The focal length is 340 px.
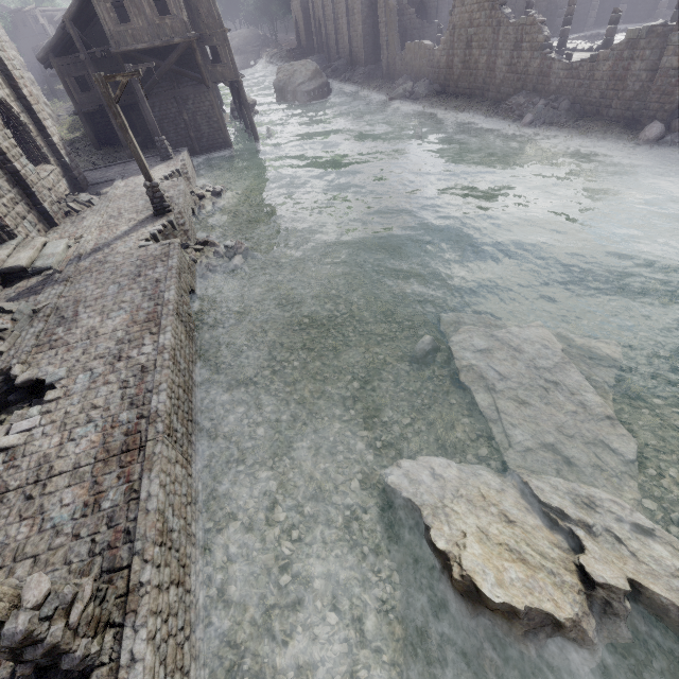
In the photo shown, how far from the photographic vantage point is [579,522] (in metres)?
5.51

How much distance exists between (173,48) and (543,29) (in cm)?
2416

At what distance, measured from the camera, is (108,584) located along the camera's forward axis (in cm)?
464

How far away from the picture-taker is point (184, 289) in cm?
1077

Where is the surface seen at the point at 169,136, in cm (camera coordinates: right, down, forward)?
(-1296, -1547, 2584)

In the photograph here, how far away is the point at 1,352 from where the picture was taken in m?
8.68

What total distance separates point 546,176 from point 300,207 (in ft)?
42.0

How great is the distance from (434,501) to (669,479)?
4.85m

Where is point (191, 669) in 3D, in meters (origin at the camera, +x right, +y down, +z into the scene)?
(-2.07, 4.63, 4.75)

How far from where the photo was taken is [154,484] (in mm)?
5512

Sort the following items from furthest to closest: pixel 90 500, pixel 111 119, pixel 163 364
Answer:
pixel 111 119, pixel 163 364, pixel 90 500

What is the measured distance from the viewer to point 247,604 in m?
5.70

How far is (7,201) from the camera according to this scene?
43.1 feet

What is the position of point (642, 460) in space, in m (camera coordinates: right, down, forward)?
(6.20, 2.49, 6.95)

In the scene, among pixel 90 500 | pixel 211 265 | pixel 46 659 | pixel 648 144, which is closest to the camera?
pixel 46 659

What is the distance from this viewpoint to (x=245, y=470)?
738cm

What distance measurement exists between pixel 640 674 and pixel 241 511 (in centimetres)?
667

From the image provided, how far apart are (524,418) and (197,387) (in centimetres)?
805

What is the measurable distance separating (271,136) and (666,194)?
29308mm

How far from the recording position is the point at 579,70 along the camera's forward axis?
1986 centimetres

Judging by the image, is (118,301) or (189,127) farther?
(189,127)

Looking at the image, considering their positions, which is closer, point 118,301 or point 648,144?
point 118,301
